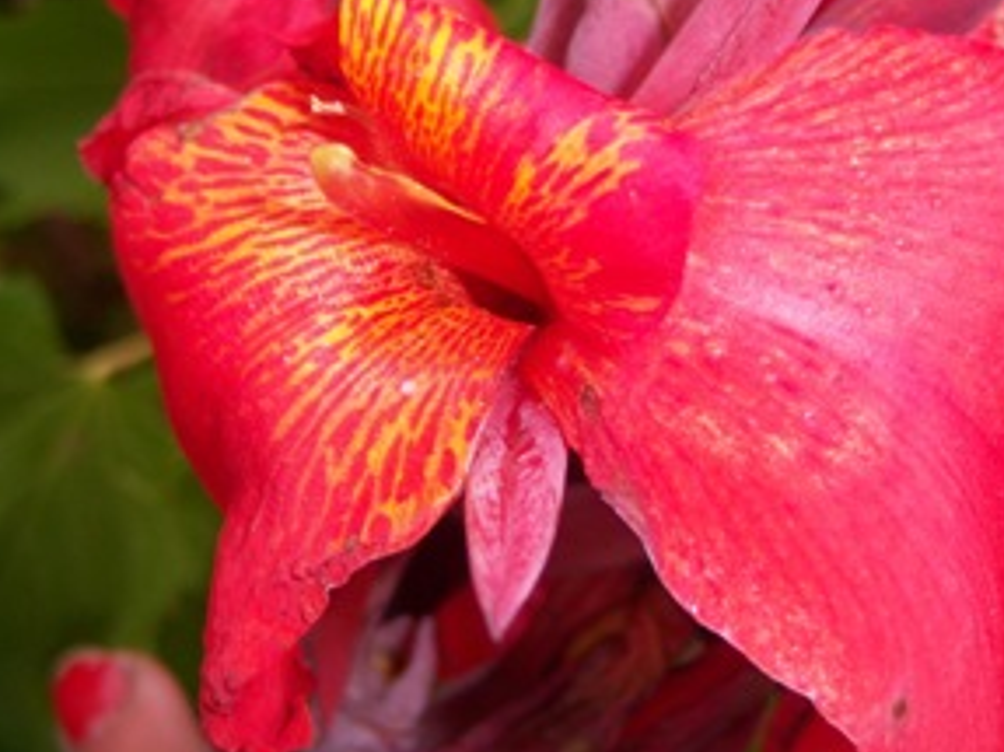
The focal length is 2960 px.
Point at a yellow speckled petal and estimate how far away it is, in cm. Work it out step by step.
Location: (295, 379)
Edges: (260, 92), (309, 736)
Apparent span = sqrt((309 - 260)^2 + (736 - 92)^2) = 646 px
Real span: about 7.4 cm
Distance = focal length * real span / apparent span = 2960 * 7.4 / 646 = 33.9 cm
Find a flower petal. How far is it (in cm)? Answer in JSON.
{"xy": [907, 438], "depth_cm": 31.8}
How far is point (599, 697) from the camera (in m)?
0.39
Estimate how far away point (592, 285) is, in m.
0.32
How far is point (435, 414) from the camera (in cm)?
33.3
